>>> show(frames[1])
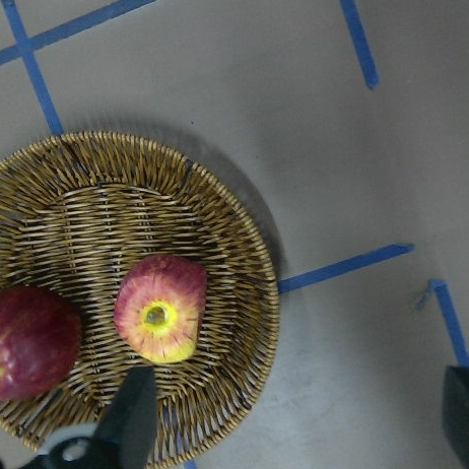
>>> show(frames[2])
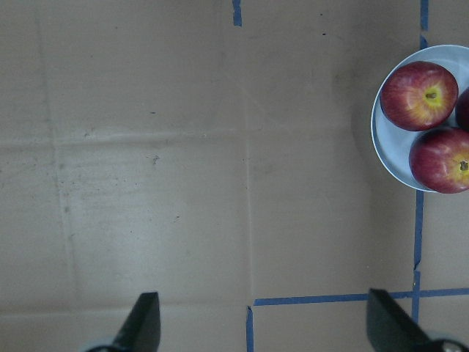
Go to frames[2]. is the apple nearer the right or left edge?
right

